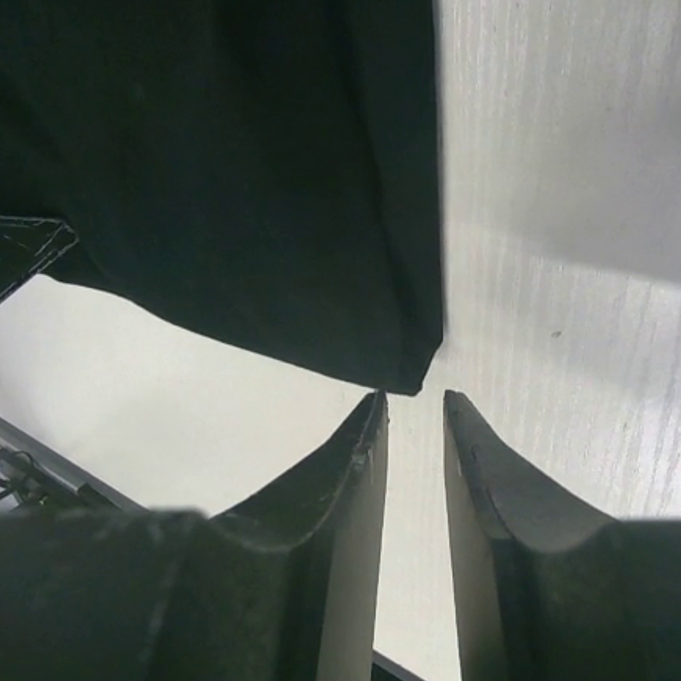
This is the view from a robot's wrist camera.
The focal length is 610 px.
The black cloth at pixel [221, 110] lies at roughly 20.0 cm from the camera.
Measured left/right from the fingertips, the black cloth sits 6.3 cm left.
